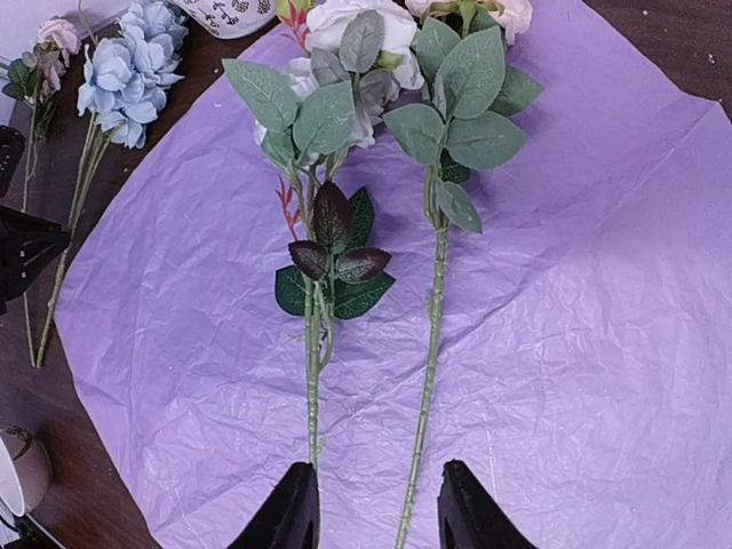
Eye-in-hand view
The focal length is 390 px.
From point <626, 268>, how far is point <375, 530> (m)? -> ~0.225 m
Farther one, point <375, 530> or point <626, 268>? -> point <375, 530>
Find the depth of point <71, 264>. Give it in m. -> ~0.313 m
